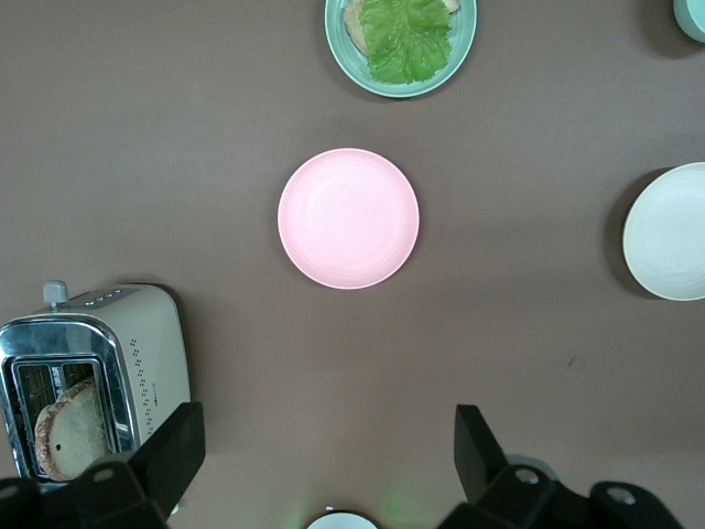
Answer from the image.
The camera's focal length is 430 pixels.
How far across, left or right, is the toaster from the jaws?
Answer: My estimate is 26.8 centimetres to the left.
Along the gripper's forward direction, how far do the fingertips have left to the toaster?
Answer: Around 32.4 centimetres to go.
